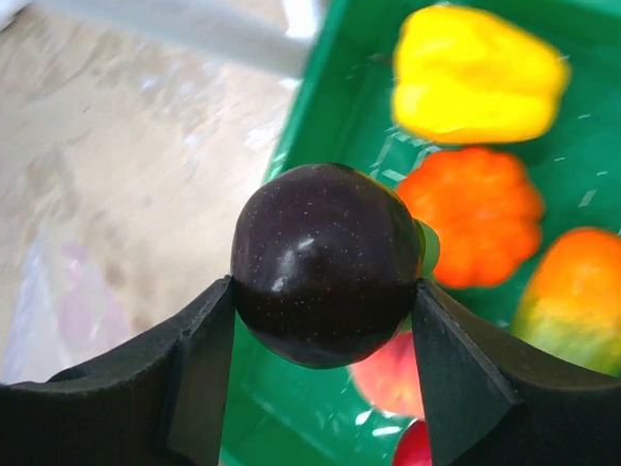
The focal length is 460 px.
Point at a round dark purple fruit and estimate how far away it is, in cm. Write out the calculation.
Pixel: (324, 262)
Opposite edges: (317, 367), (334, 163)
Apparent size = √((334 - 317)² + (367 - 163)²) = 205 px
True size ≈ 6.0 cm
Depth = focal length · true size / apparent size = 460 · 6.0 / 205 = 13.5 cm
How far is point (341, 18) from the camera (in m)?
0.258
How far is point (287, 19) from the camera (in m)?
0.340
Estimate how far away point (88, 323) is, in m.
0.485
